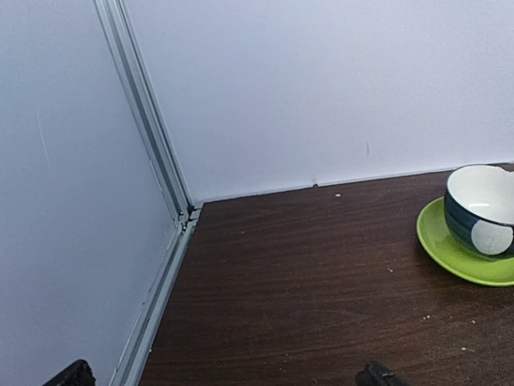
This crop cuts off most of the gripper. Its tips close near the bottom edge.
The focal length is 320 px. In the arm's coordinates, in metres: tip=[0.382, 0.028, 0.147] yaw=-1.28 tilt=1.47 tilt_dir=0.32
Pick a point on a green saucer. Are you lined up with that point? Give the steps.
Green saucer: pixel (476, 269)
Where the gripper would land if lowered vertically: below the image
Offset right in the image ≈ 0.217 m
Offset up in the image ≈ 0.127 m
Image right, in the arm's axes = (cos(yaw), sin(yaw)) = (cos(-1.28), sin(-1.28)) = (0.287, -0.958)
Image up, in the arm's axes = (-sin(yaw), cos(yaw)) = (0.958, 0.287)
Move = offset right * image right + offset up * image up = 0.217 * (0.287, -0.958) + 0.127 * (0.958, 0.287) = (0.184, -0.171) m
New position = tip + move = (0.382, 0.028) + (0.184, -0.171) = (0.566, -0.143) m
Length of the move = sqrt(0.184^2 + (-0.171)^2) = 0.251 m
Lined up (within 0.02 m)? 0.251 >= 0.02, so no
